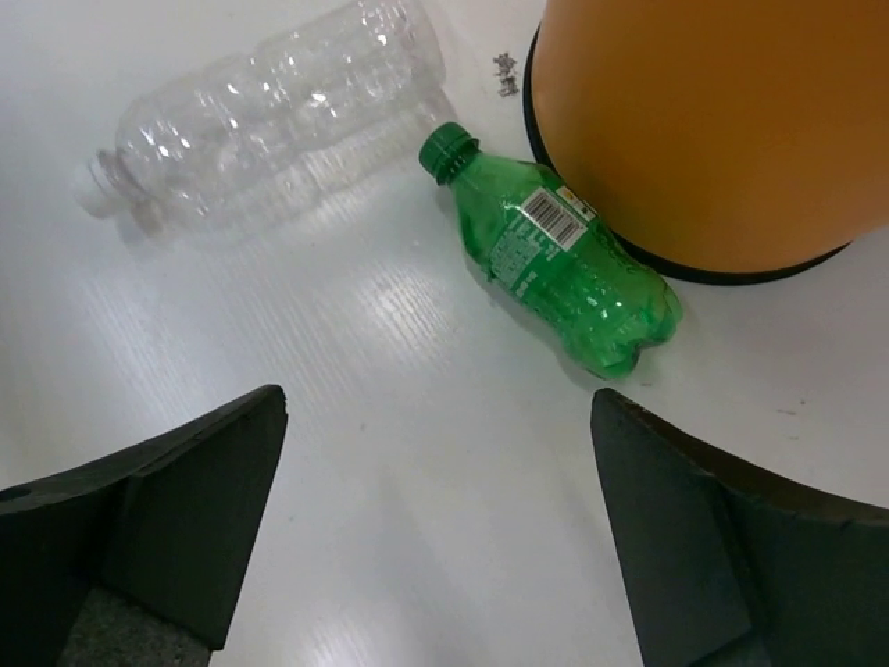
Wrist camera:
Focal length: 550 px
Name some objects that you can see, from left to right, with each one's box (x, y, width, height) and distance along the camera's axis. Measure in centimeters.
clear plastic bottle: [74, 0, 370, 217]; 33.1 cm
green plastic bottle: [419, 122, 263, 257]; 26.1 cm
orange cylindrical container: [526, 0, 363, 282]; 20.1 cm

